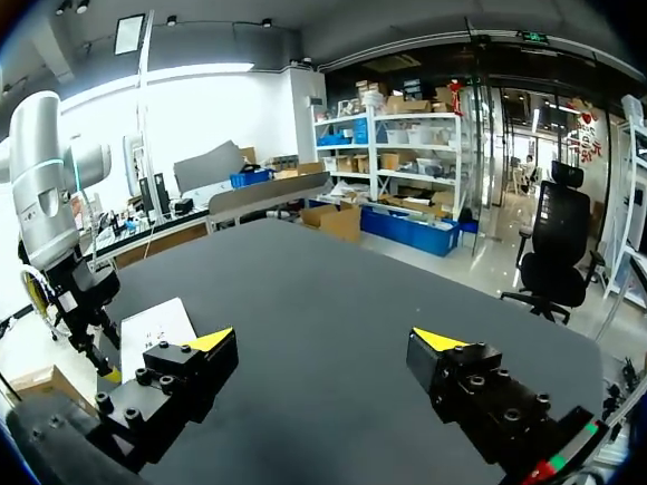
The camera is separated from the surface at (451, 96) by 1.92 meters.
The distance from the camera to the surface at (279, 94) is 3.43 meters.
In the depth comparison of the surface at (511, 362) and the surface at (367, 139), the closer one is the surface at (511, 362).
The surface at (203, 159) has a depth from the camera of 2.82 meters.
